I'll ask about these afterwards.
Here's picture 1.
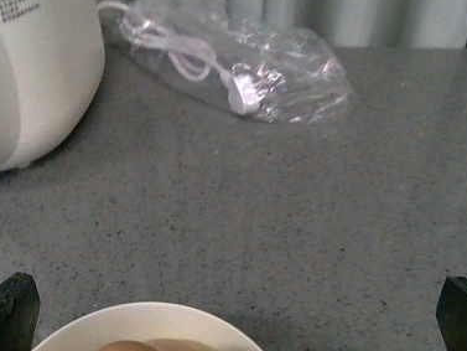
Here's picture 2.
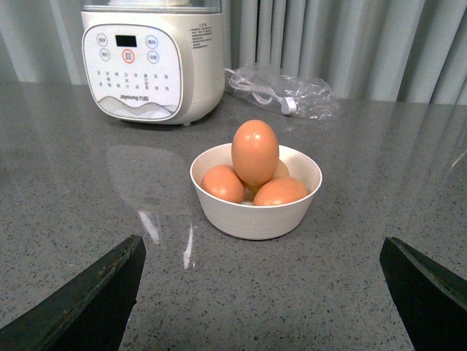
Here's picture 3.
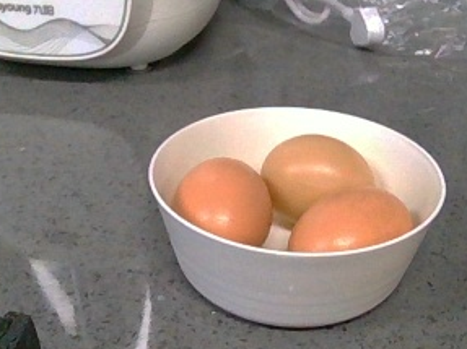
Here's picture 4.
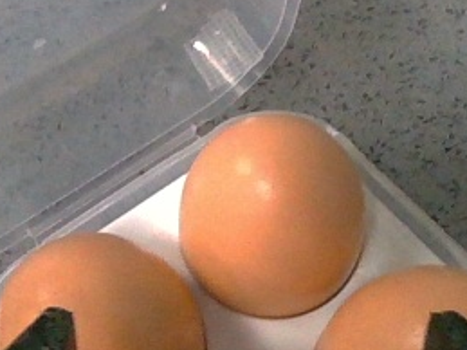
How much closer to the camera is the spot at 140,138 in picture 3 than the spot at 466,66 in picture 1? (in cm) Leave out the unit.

14.3

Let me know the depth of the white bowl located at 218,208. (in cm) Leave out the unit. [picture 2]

23.2

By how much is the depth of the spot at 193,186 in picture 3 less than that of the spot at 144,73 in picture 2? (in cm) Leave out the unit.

13.7

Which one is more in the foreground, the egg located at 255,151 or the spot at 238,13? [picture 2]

egg located at 255,151

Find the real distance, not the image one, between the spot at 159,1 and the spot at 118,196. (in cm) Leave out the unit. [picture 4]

9.8

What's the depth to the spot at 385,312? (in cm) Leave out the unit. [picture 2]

19.4

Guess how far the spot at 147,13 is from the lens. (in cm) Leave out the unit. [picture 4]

24.3

